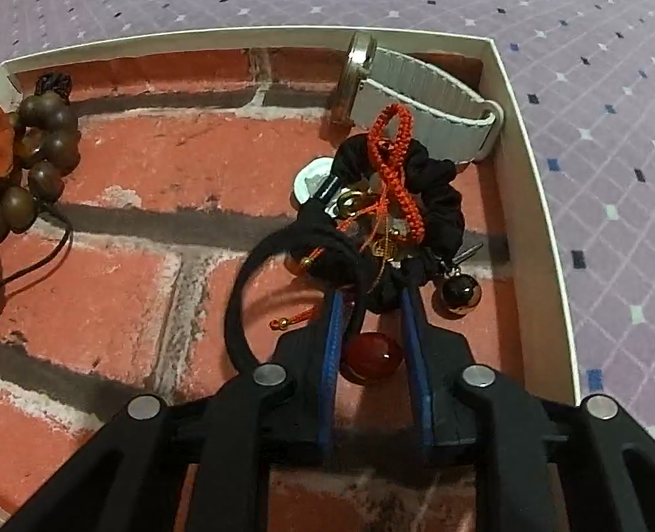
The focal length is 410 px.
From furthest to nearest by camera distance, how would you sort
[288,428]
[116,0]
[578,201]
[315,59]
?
[116,0] > [315,59] > [578,201] > [288,428]

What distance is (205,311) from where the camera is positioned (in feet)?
0.468

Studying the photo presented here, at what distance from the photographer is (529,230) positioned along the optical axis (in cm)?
12.6

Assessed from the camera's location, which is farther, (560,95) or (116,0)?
(116,0)

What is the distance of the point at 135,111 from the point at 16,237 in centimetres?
9.7

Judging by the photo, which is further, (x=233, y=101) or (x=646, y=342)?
(x=233, y=101)

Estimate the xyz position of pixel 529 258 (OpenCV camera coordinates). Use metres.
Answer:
(0.067, -0.001, 0.125)

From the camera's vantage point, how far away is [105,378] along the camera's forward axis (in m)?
0.131

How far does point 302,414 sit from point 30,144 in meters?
0.199

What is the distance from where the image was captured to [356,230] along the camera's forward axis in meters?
0.142

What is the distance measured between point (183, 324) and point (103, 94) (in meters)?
0.169

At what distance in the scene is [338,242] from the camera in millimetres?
138

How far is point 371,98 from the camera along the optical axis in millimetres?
149

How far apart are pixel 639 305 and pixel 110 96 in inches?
11.74

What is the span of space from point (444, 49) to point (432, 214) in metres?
0.100

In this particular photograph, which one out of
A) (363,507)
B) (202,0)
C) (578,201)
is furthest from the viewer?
(202,0)

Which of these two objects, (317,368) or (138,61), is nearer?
(317,368)

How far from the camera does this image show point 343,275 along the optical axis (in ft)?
0.457

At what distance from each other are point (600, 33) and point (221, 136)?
29.0cm

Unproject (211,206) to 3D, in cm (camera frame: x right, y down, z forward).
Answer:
(-4.9, -2.4, 16.5)

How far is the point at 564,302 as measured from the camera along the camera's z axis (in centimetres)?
10.0

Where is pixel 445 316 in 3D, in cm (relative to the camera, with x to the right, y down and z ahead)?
(4.0, 1.8, 13.7)

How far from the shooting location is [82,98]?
0.696 ft
